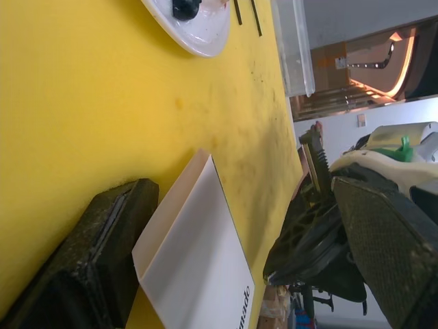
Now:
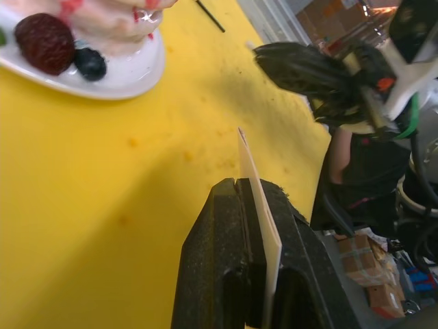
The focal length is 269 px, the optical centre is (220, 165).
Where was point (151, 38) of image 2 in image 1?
[224, 7]
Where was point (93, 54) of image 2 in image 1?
out of view
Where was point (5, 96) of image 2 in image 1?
out of view
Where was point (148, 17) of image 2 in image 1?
out of view
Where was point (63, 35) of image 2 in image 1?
out of view
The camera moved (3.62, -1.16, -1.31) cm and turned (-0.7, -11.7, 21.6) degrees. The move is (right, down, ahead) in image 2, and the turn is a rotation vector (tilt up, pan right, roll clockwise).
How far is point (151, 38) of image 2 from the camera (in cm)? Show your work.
Match in image 1: (224, 7)
Lens distortion: small
Corrected for the turn = (224, 7) rotated by (0.7, 11.7, -21.6) degrees = (218, 2)
Disparity in x = 218 - 151 = 67 px
Pixels from centre = 218 - 220 = -2 px
Depth = (focal length * move right - pixels from centre * move ahead) / disparity = (269 * 3.62 - (-2) * (-1.31)) / 67 = (973.78 - 2.62) / 67 = 971.16 / 67 = 14.5 cm
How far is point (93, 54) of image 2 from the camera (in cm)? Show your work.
Match in image 1: out of view, so can't triangulate
Depth ~ 10.4 cm
